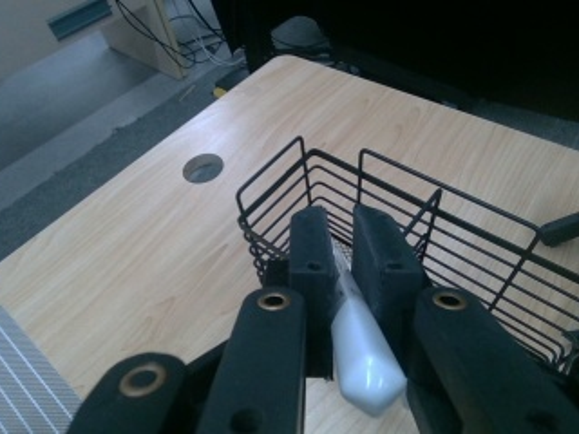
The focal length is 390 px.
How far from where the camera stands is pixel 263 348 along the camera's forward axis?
0.060 meters

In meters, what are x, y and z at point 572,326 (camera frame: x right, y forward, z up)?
(0.228, 0.308, -0.088)

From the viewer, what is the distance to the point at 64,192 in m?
1.348

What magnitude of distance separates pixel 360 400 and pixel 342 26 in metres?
1.520

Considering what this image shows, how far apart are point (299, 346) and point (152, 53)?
6.269 feet

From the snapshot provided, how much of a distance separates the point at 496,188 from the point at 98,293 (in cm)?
41.3

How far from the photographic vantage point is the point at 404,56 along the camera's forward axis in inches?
50.82

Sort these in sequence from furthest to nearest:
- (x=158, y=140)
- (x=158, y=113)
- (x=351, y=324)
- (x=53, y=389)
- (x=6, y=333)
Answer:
(x=158, y=113), (x=158, y=140), (x=6, y=333), (x=53, y=389), (x=351, y=324)

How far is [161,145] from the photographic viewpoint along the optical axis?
1.667 ft

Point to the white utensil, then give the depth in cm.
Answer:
(359, 348), 7.1 cm

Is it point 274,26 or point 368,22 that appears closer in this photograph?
point 368,22

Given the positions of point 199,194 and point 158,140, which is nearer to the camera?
point 199,194

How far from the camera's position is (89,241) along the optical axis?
1.390 ft

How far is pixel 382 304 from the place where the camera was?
0.078m

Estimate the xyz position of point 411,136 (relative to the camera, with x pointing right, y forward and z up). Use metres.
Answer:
(0.146, 0.465, 0.096)

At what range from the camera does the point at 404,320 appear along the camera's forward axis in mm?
78

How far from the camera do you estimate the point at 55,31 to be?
128.7 centimetres

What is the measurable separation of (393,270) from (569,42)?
1159mm
